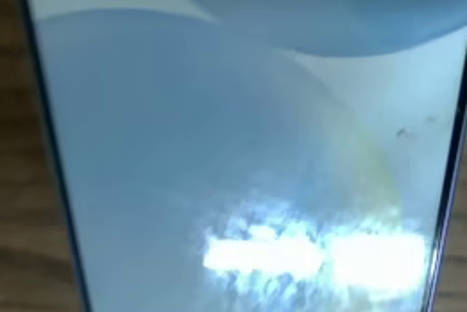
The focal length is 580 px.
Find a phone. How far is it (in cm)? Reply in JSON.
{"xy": [256, 31], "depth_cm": 9.1}
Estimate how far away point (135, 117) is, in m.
0.10
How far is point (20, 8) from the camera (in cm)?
9.2
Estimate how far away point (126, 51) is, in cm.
9.3
